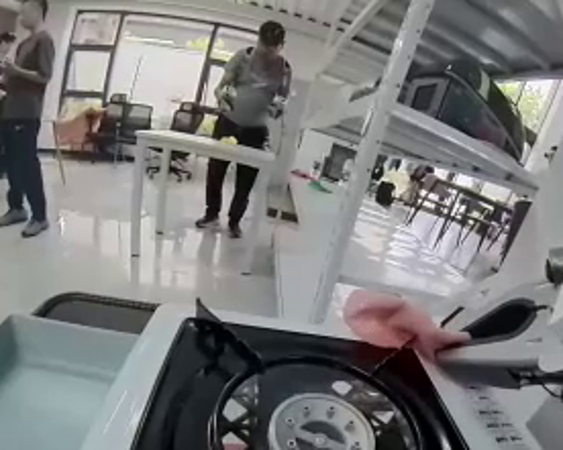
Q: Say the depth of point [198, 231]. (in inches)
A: 107.2 inches
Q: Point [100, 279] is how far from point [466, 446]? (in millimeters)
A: 1962 millimeters
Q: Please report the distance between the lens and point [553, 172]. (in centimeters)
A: 58.2 centimeters
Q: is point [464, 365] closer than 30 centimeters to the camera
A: Yes
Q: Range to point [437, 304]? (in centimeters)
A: 78.1 centimeters
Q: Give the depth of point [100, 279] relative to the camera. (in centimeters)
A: 172.8 centimeters
